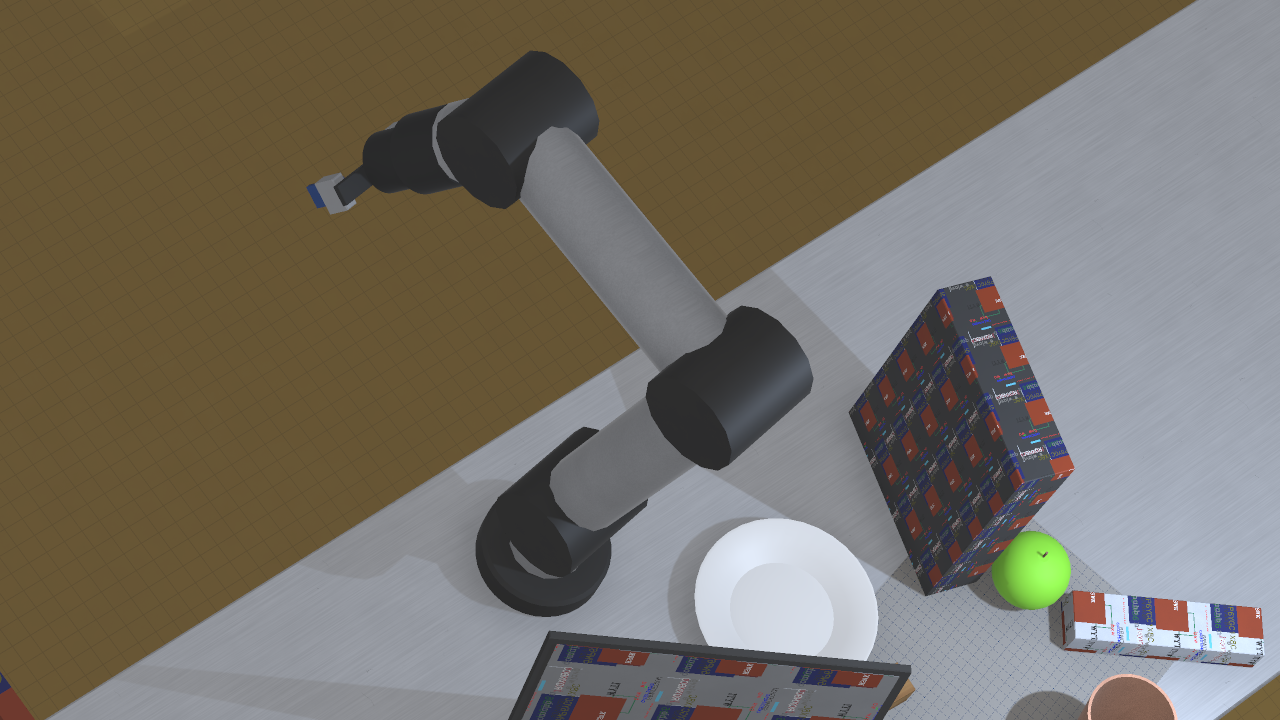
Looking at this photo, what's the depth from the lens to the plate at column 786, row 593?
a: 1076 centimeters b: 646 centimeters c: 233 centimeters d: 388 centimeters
d
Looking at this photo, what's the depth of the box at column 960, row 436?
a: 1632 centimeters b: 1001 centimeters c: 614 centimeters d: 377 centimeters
d
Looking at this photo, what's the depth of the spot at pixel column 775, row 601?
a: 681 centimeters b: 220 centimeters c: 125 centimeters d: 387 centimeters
d
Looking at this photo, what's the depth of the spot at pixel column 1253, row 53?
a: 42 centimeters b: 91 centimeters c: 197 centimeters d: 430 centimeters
d
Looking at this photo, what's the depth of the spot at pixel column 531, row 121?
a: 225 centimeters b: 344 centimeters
b
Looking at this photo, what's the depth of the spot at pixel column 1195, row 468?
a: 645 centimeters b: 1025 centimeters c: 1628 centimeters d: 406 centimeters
d
